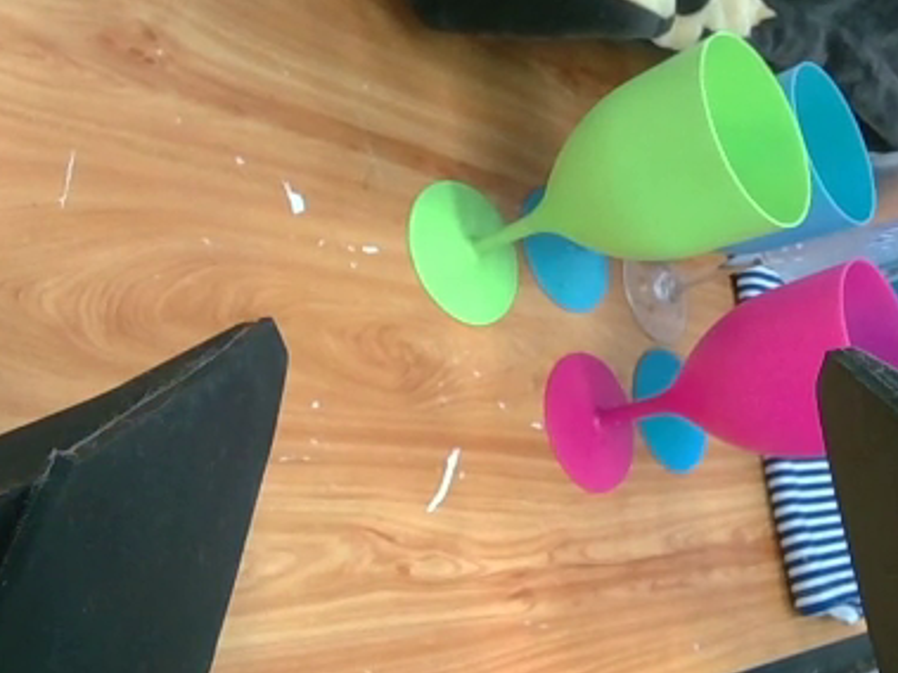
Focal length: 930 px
<question>To push the blue cup at <830, 129> away from the green cup at <688, 164>, should I put my hand on the left or right side of the blue cup at <830, 129>, as seen from the camera?</question>
<answer>left</answer>
<question>To crop the blue cup at <830, 129> out of this picture while leaving the green cup at <688, 164> in, which edge, right or left, should the crop come from?</question>
<answer>right</answer>
